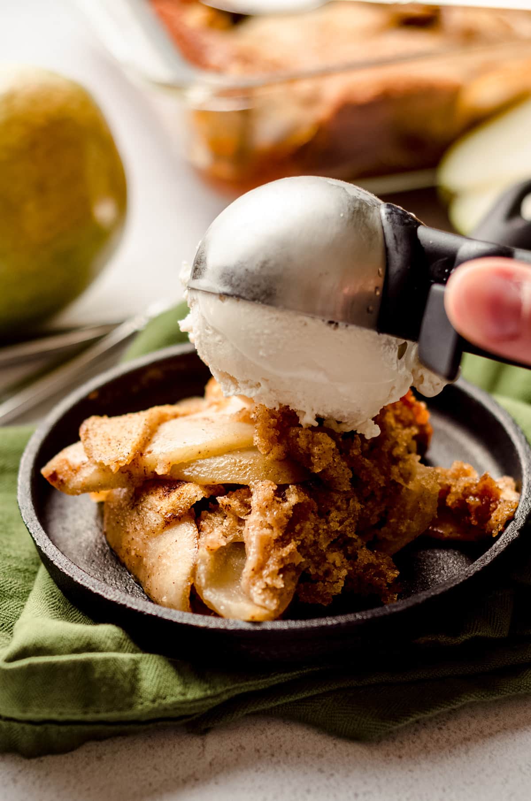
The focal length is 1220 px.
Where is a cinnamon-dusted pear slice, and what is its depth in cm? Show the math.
Location: (196, 471)
Endpoints: (42, 471), (304, 471)
Apparent size = 304 − 42 = 262 px
Physical size ≈ 6.7 cm
Depth = focal length × physical size ÷ apparent size = 1220 × 6.7 ÷ 262 = 31.2 cm
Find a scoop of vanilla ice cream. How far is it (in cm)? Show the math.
Location: (303, 361)
Endpoints: (180, 325), (436, 392)
Apparent size = √((436 − 180)² + (392 − 325)²) = 265 px
Physical size ≈ 6.3 cm
Depth = focal length × physical size ÷ apparent size = 1220 × 6.3 ÷ 265 = 29.0 cm
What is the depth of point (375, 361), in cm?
28.9
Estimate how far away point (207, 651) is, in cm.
28.7
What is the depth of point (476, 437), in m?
0.362
